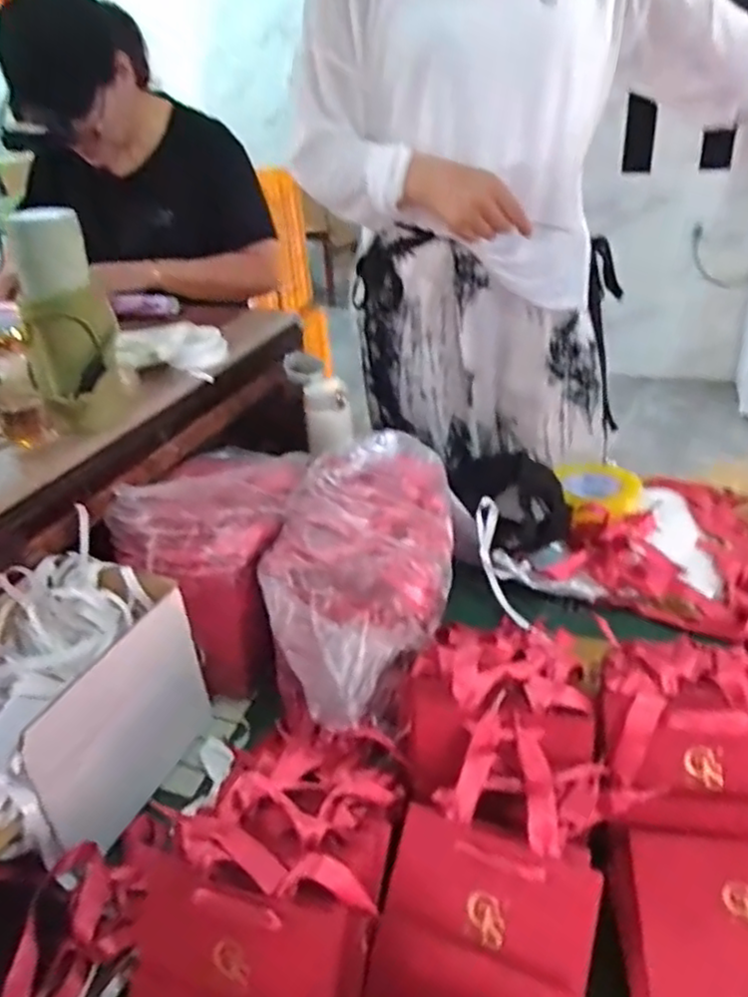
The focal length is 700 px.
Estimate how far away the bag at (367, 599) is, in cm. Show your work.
Opposite edges: (415, 439), (284, 701)
Actual size ≈ 30.3 cm
Size in pixels = √((415 − 284)² + (701 − 439)²) = 293 px
Depth = focal length × actual size / size in pixels = 700 × 30.3 / 293 = 72.4 cm
